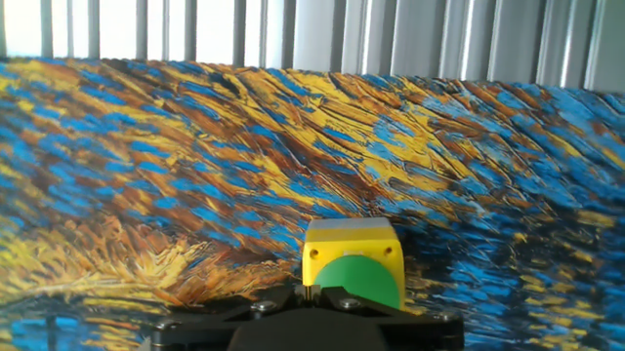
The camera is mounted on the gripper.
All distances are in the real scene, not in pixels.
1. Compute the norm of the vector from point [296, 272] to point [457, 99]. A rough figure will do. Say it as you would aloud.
Twenty centimetres.
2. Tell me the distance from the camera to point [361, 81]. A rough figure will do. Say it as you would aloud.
Thirty-six centimetres.
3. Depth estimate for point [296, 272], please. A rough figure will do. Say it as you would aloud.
Thirty-nine centimetres.
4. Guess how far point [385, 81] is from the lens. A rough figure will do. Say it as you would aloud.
Thirty-six centimetres.
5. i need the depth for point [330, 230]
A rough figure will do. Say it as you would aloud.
Thirty-four centimetres.
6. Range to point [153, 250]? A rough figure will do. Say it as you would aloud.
Thirty-nine centimetres.
